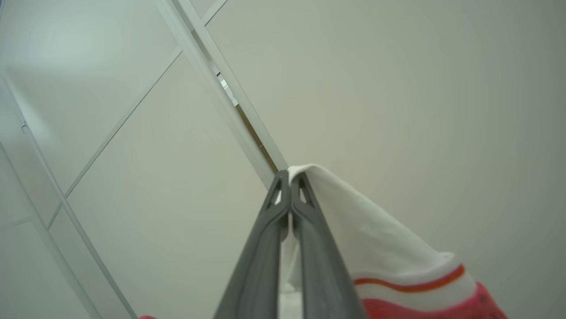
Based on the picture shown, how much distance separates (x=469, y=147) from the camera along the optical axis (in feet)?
1.28

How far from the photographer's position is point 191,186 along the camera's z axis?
604mm

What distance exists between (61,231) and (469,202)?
1.27m

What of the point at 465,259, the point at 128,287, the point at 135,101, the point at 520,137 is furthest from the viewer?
the point at 128,287

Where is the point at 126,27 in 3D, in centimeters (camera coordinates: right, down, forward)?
(-42.8, -36.5, 58.3)

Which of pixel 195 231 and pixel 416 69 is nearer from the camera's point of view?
pixel 416 69

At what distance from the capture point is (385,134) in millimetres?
438

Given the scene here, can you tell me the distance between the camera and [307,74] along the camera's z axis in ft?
1.54

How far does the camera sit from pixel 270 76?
49.8 cm

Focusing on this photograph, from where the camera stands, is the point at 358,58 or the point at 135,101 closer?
the point at 358,58

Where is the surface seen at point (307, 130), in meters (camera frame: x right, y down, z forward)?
(0.059, -0.063, 0.490)

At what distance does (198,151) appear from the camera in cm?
57.8

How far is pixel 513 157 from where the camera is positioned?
1.206ft

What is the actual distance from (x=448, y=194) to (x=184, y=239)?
68.1cm

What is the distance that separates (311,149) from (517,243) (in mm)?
433

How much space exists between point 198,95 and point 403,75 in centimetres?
46.5

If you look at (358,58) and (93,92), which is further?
(93,92)

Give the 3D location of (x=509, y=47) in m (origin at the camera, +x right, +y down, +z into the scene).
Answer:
(0.386, -0.188, 0.342)

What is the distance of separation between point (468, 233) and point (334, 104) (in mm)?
369

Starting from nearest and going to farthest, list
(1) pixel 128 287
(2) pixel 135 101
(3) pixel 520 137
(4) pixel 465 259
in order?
1. (3) pixel 520 137
2. (4) pixel 465 259
3. (2) pixel 135 101
4. (1) pixel 128 287

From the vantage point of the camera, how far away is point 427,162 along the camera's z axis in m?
0.42

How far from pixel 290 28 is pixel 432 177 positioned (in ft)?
1.40

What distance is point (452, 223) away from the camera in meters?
0.42
